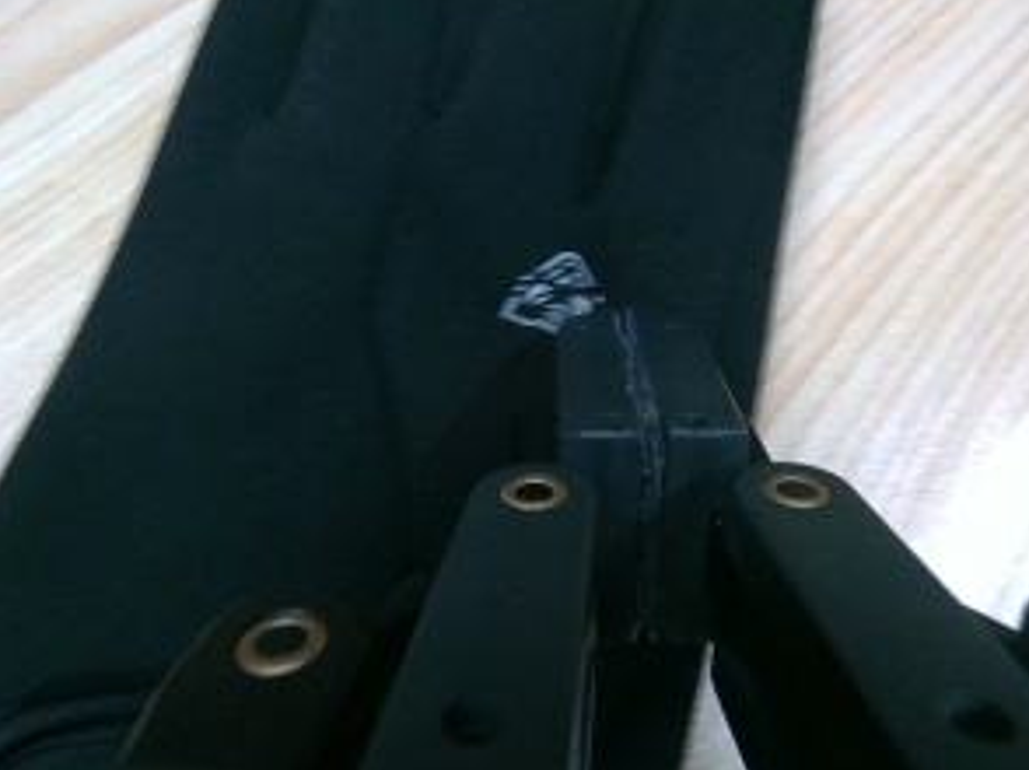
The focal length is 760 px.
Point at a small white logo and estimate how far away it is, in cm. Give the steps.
Pixel: (554, 292)
Edges: (511, 320), (589, 273)
Apparent size = √((589 − 511)² + (320 − 273)²) = 91 px
Actual size ≈ 1.3 cm
Distance from the camera = focal length × actual size ÷ apparent size = 760 × 1.3 ÷ 91 = 10.9 cm
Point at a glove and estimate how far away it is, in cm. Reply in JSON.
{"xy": [351, 281], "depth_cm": 10.9}
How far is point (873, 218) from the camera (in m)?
0.125
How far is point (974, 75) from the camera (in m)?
0.133
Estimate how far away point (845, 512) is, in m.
0.072
